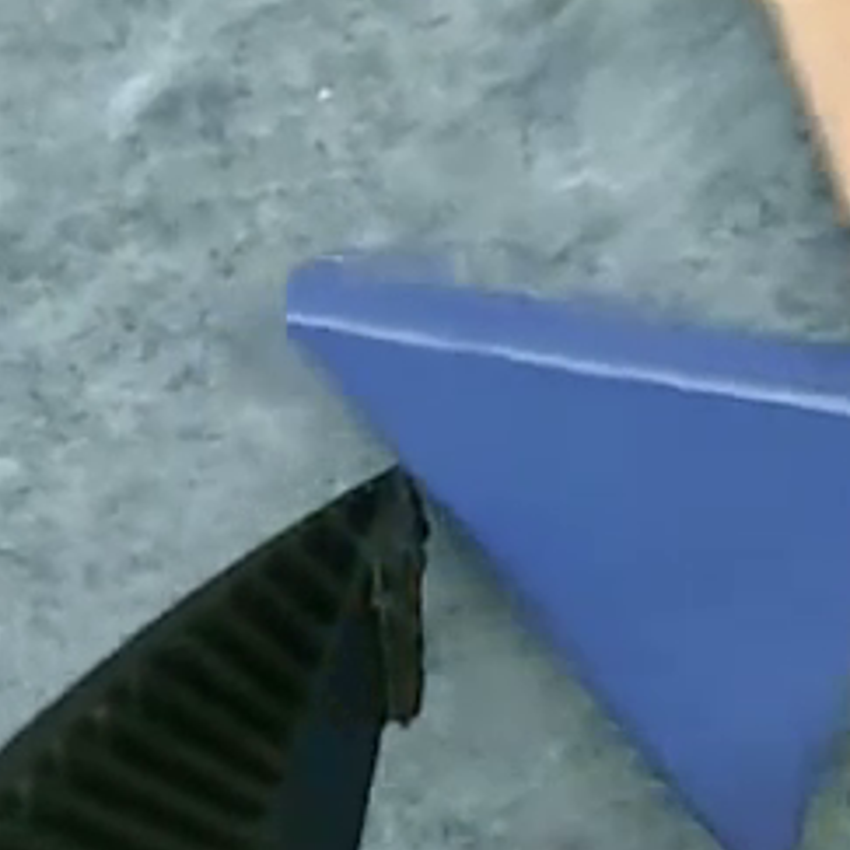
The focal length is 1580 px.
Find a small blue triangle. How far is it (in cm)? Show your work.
Pixel: (687, 494)
Edges: (517, 593), (813, 343)
Size in pixels = √((813 - 517)² + (593 - 343)²) = 387 px
Physical size ≈ 2.9 cm
Depth = focal length · physical size / size in pixels = 1580 · 2.9 / 387 = 11.8 cm
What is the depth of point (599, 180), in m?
0.115
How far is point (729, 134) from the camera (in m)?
0.114
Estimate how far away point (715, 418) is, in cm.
11.1
